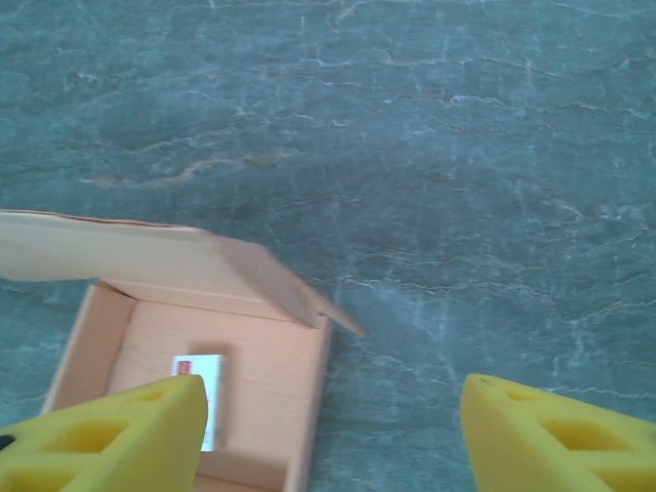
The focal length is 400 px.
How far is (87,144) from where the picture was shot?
0.35m

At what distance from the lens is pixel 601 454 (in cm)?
6.0

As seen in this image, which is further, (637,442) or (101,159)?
(101,159)

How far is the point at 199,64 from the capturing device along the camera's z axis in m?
0.37

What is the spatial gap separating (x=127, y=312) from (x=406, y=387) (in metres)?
0.20

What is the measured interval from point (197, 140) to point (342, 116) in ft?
0.41

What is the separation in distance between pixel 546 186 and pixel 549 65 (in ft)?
0.35

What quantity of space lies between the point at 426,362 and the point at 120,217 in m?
0.26

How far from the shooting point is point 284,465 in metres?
0.23

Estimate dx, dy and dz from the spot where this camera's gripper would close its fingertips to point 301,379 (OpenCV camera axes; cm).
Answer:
(-1.9, 5.1, 15.7)

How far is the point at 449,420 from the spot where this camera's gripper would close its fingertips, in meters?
0.17

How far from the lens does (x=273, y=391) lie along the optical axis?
25.0 cm

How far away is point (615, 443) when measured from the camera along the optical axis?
64 mm

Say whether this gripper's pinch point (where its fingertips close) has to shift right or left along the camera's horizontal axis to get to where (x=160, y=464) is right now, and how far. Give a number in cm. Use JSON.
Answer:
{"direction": "left", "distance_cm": 3.2}

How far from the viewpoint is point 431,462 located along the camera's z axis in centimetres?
22.5

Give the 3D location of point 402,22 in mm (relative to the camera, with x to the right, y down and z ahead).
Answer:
(61, -193, 348)

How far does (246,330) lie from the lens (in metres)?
0.27

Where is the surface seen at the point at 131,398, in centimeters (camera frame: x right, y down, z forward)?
(-3.9, 3.0, 7.8)

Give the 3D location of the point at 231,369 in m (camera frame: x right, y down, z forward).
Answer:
(-0.066, 0.082, 0.259)

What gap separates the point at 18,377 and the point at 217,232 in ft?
0.57

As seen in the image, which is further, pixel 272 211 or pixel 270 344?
pixel 272 211

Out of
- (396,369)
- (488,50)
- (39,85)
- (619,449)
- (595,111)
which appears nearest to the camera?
(619,449)

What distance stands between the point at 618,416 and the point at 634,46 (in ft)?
1.13

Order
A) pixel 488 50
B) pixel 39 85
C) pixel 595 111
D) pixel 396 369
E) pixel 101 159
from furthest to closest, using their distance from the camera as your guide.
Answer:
1. pixel 39 85
2. pixel 101 159
3. pixel 488 50
4. pixel 595 111
5. pixel 396 369

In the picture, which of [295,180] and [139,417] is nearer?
[139,417]

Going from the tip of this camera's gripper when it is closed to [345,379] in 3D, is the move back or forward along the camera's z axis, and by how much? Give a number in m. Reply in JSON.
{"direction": "forward", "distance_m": 0.155}

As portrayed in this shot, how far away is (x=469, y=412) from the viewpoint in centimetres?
9.0
